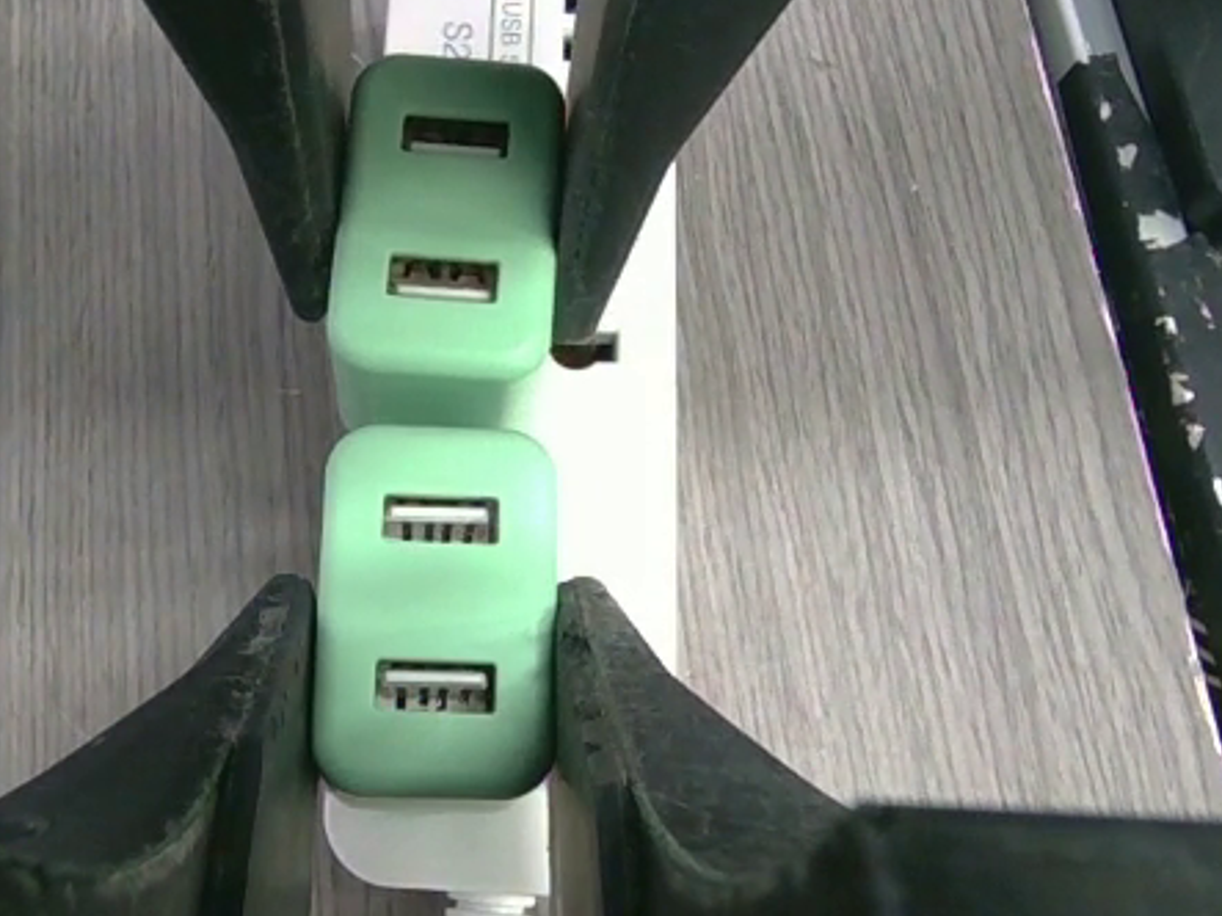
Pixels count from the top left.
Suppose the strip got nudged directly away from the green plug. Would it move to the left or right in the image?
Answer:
right
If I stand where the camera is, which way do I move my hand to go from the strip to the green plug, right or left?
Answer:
left
